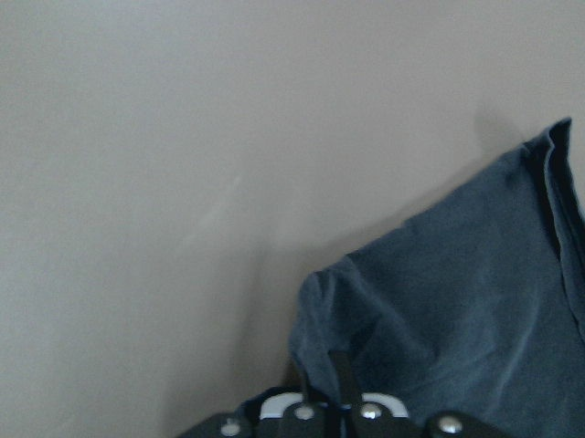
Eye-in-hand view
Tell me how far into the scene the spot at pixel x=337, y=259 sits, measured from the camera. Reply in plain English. The distance between the camera and the spot at pixel x=337, y=259 comes out to 20.7 centimeters.
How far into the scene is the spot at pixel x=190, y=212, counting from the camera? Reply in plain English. The spot at pixel x=190, y=212 is at a depth of 18.1 centimeters.
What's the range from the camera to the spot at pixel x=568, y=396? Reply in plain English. The distance from the camera to the spot at pixel x=568, y=396 is 22.7 centimeters.
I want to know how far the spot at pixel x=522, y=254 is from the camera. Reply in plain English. The depth of the spot at pixel x=522, y=254 is 24.5 centimeters.
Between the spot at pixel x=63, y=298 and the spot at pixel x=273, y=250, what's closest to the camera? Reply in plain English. The nearer to the camera, of the spot at pixel x=63, y=298 and the spot at pixel x=273, y=250, is the spot at pixel x=63, y=298.
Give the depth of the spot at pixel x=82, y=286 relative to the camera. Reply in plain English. Along the camera's viewing axis, the spot at pixel x=82, y=286 is 16.0 centimeters out.
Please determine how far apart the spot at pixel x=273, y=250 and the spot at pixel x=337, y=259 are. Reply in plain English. The distance from the spot at pixel x=273, y=250 to the spot at pixel x=337, y=259 is 3.4 centimeters.
